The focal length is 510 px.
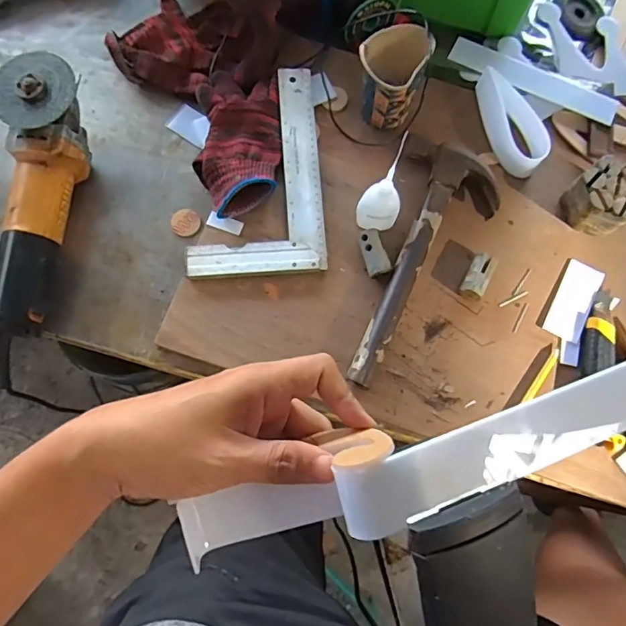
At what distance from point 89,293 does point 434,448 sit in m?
0.441

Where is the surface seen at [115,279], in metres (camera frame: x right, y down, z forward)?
(-0.218, -0.037, 0.560)

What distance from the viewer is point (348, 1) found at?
607 mm

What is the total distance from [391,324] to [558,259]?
213 mm

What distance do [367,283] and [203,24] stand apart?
0.400 metres

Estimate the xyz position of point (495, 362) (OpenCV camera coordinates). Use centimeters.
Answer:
(19.3, 5.3, 53.4)

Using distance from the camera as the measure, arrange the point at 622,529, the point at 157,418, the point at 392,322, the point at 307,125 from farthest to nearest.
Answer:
1. the point at 622,529
2. the point at 307,125
3. the point at 392,322
4. the point at 157,418

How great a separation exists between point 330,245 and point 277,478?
33.6cm

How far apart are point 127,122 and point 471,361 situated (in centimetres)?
49.4

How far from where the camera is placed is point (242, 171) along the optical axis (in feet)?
1.854

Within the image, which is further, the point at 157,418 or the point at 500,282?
the point at 500,282

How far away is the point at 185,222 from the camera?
583mm

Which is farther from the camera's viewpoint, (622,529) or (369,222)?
(622,529)

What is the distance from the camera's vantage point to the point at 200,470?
0.260m

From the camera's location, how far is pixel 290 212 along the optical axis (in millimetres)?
562

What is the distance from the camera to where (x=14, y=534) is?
0.259 metres

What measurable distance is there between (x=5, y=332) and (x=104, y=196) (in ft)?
0.625

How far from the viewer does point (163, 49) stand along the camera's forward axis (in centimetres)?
63.6

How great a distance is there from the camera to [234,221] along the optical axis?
22.33 inches

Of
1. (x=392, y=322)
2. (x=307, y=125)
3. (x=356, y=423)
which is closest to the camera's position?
(x=356, y=423)

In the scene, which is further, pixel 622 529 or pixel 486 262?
pixel 622 529

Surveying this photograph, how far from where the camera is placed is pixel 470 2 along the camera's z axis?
2.021ft

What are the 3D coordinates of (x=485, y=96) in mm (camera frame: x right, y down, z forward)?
(205, -257, 602)
